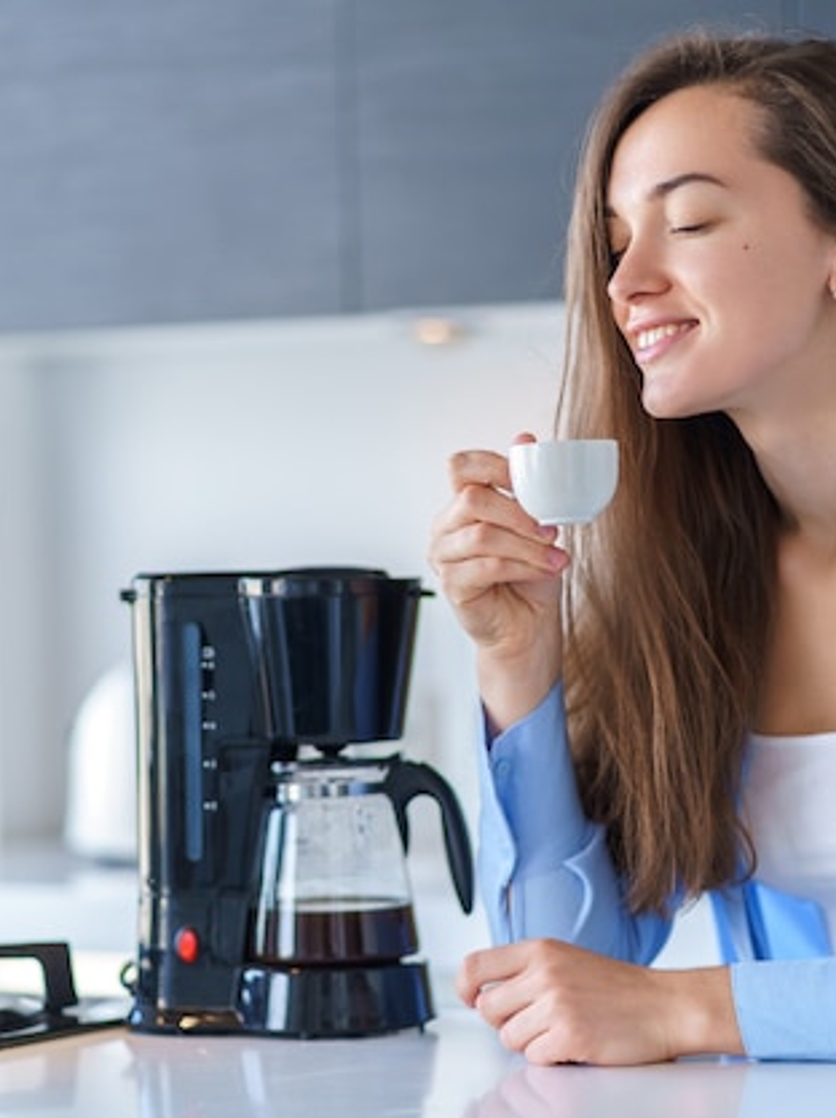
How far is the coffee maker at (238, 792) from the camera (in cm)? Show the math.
Endpoints: (297, 567), (297, 1037)
Actual span ≈ 32.2 cm
Span in the image = 1037 − 567 = 470 px
Focal length ≈ 2690 px
Depth = focal length × actual span ÷ span in the image = 2690 × 32.2 ÷ 470 = 184.3 cm
